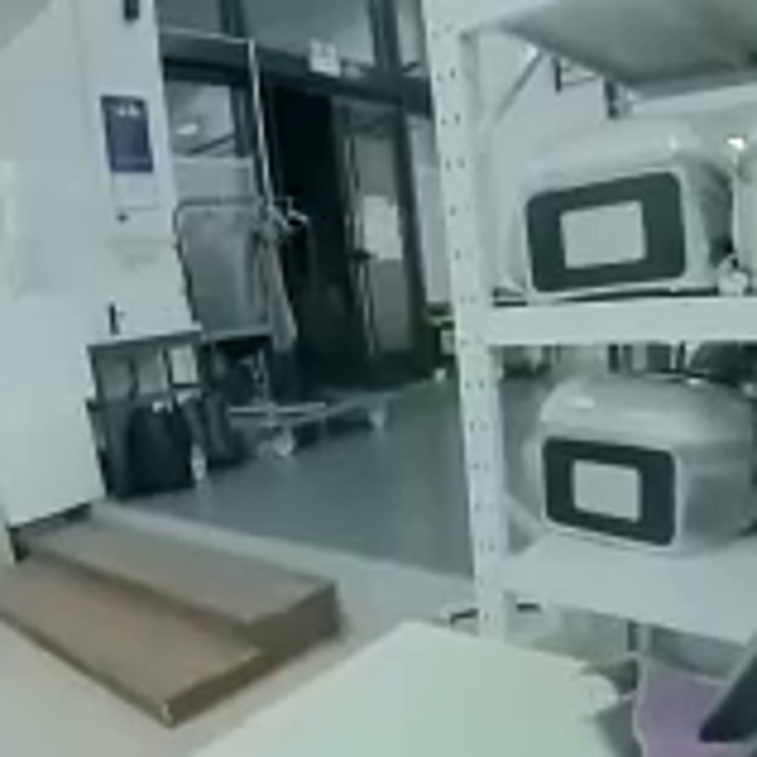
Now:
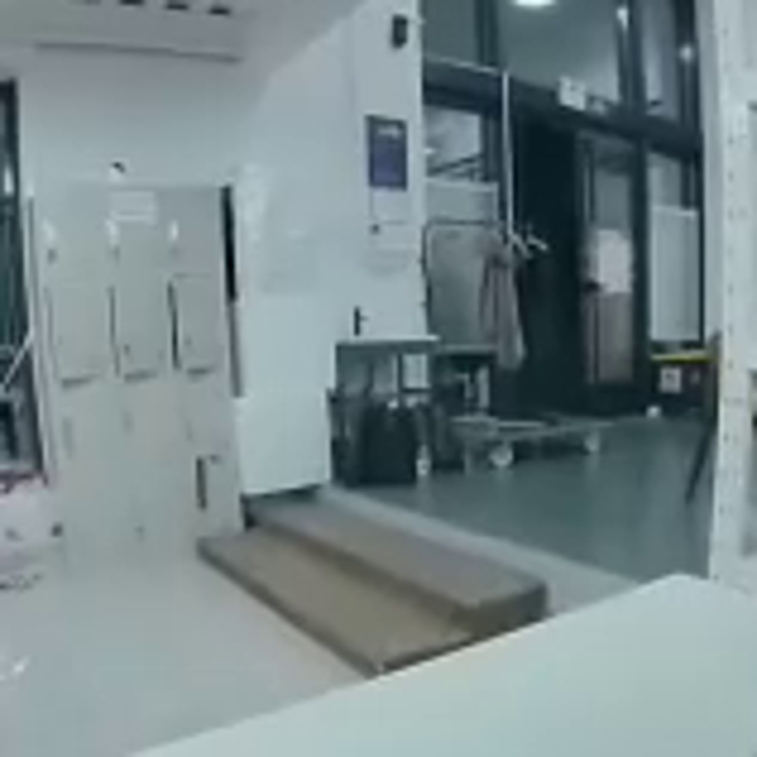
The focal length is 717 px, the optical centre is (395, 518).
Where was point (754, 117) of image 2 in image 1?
[466, 49]
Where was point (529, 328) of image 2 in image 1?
[299, 305]
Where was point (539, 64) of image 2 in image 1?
[287, 30]
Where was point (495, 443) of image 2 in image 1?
[276, 431]
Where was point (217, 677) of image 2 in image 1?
[5, 741]
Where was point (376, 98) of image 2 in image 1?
[110, 76]
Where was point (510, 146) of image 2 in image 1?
[263, 117]
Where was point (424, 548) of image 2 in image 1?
[208, 561]
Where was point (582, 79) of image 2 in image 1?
[333, 42]
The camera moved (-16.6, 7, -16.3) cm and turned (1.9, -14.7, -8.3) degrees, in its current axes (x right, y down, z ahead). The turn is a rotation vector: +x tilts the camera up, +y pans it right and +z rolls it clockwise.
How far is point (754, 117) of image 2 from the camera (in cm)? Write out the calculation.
Same point in image 1: (466, 49)
Lens distortion: too large to triangulate
Depth by eye ~ 97.1 cm
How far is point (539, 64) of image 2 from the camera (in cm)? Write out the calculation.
Same point in image 1: (287, 30)
Lens distortion: too large to triangulate
Depth by eye ~ 517.8 cm
